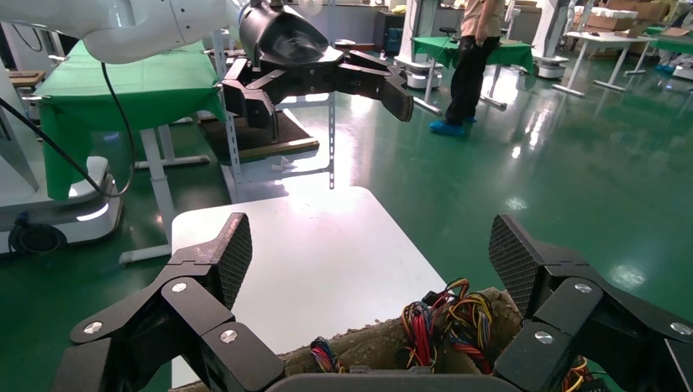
Q: What's the depth to pixel (33, 261) in feet?
A: 5.6
Q: distance from camera to pixel (540, 137) in feet?
A: 10.8
Q: What's the range from the camera to pixel (618, 321) in feet?
A: 0.3
Q: From the camera, how far is pixel (231, 152) in feet?
A: 5.5
Q: the depth at pixel (75, 254) in feet?
A: 5.7
Q: I want to know how far pixel (647, 371) is from the camera. I need it in feet.
A: 0.3
Q: please estimate depth for pixel (472, 352)
I need it in feet.
A: 1.3
